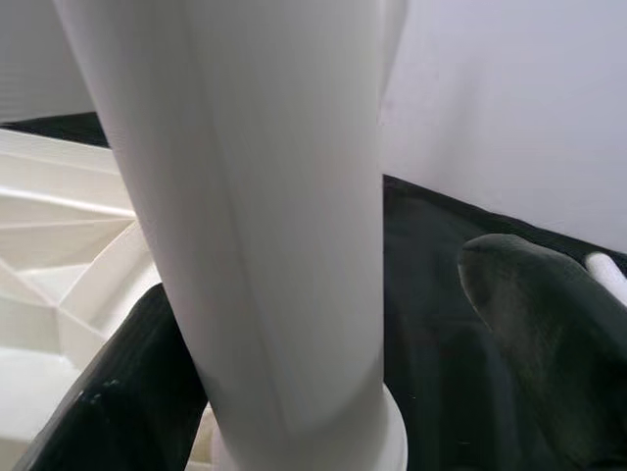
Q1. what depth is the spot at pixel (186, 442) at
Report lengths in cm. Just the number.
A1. 6.8

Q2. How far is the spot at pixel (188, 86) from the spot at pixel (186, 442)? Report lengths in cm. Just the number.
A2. 5.8

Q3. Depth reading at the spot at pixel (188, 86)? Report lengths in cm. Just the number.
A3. 4.5

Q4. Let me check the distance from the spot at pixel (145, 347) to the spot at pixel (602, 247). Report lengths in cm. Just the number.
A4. 64.6

